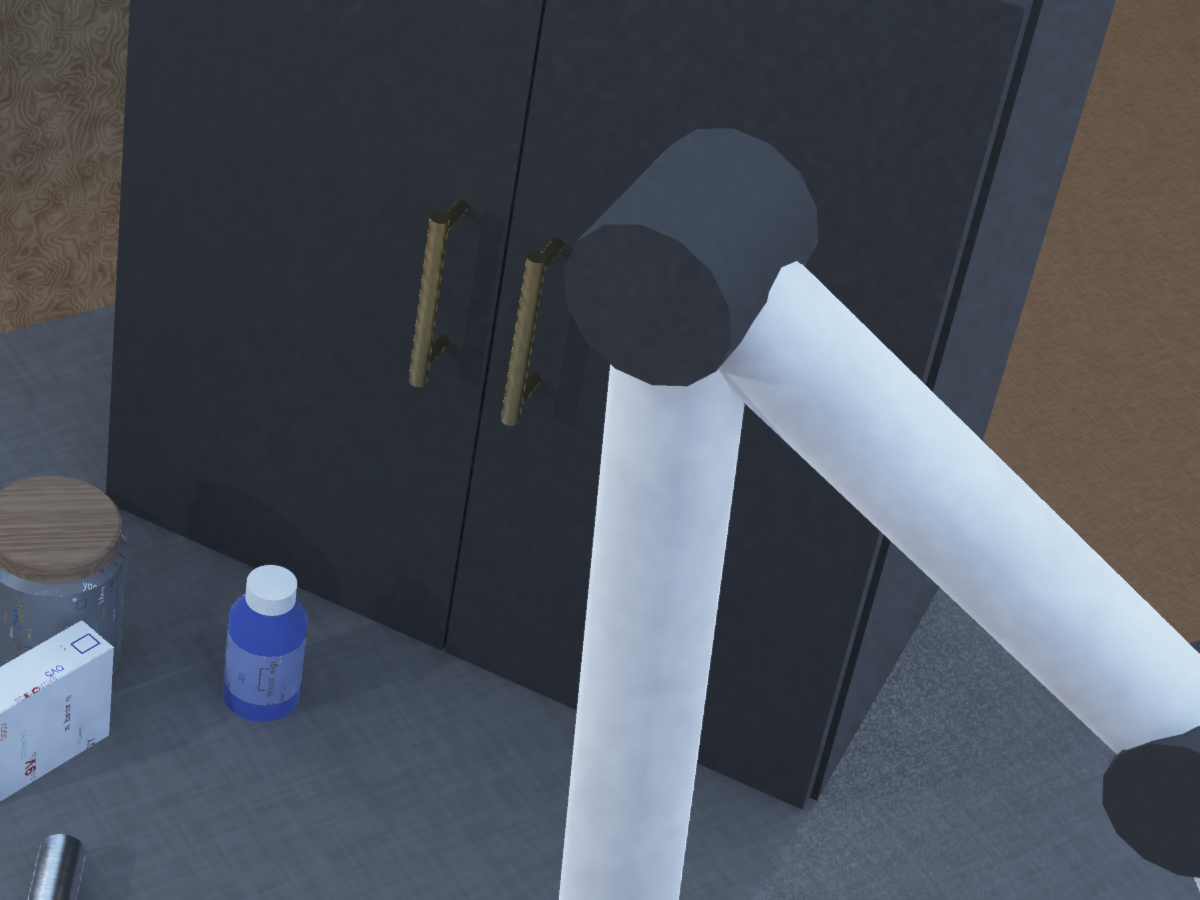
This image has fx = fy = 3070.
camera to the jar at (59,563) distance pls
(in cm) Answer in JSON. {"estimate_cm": 179}
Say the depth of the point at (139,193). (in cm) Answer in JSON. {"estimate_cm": 182}
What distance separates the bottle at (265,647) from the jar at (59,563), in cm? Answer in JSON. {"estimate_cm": 13}
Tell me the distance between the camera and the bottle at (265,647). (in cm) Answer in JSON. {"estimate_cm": 183}
